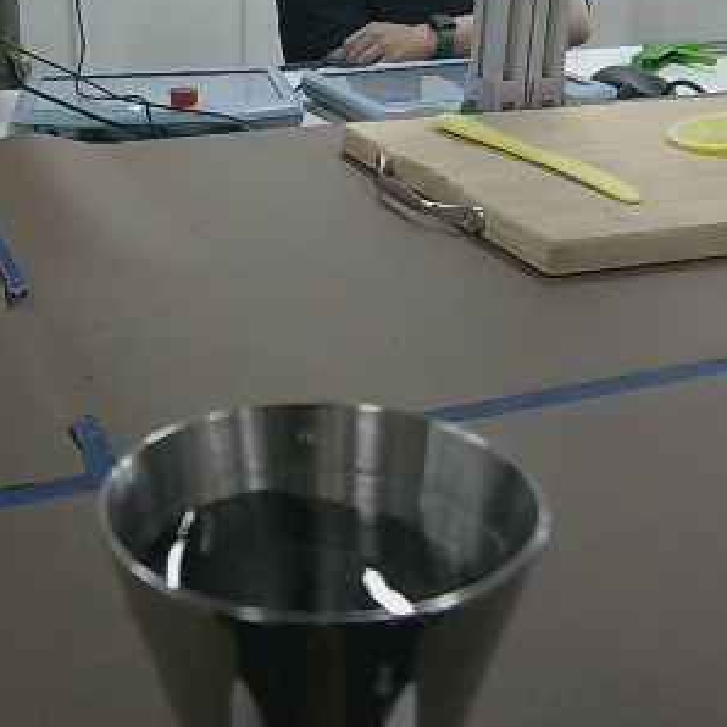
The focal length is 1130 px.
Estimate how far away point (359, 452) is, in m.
0.182
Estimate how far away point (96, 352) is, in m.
0.443
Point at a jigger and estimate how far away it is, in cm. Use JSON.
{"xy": [323, 559], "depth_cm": 17.8}
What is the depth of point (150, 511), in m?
0.169
